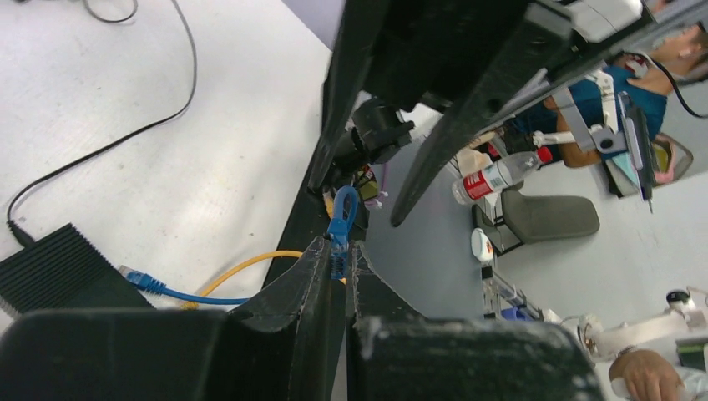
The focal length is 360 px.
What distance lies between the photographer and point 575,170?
2571mm

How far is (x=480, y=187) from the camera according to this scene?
2.769 feet

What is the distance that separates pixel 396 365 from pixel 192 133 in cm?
46.4

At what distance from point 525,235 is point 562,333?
2.535 meters

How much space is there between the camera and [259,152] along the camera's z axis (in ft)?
1.642

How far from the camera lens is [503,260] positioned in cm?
255.6

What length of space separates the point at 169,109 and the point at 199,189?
10.4 cm

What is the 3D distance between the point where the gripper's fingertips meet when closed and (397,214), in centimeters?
6.1

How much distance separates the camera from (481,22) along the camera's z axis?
0.166 meters

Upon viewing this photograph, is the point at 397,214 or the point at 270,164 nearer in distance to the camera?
the point at 397,214

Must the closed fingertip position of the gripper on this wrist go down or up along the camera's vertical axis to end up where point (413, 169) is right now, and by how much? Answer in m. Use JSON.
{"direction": "up", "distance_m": 0.037}

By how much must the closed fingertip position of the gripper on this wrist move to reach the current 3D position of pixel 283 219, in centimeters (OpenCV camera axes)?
(-8.7, 0.2, 33.8)

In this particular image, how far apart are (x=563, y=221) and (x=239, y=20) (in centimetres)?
232.0

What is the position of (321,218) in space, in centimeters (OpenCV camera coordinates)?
(-4.6, 2.0, 53.6)

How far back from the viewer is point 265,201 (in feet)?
1.565

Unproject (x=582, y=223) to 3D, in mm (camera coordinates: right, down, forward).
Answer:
(1429, 114, 2223)

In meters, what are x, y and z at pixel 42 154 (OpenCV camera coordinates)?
(-0.277, -0.046, 0.319)

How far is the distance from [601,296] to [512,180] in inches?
66.97

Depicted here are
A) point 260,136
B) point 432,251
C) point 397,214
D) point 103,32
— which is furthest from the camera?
point 432,251

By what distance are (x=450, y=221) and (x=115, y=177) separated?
0.662 meters

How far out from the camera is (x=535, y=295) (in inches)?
89.44

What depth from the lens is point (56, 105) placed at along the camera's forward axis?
1.124 feet

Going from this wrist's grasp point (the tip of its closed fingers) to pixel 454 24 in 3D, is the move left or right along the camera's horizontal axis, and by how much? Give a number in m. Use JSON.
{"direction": "right", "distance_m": 0.054}

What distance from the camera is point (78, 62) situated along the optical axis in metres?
0.372

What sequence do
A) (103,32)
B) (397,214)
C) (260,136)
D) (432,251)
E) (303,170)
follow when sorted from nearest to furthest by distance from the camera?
(397,214)
(103,32)
(260,136)
(303,170)
(432,251)

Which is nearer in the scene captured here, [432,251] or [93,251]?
[93,251]

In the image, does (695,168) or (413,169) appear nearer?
(413,169)
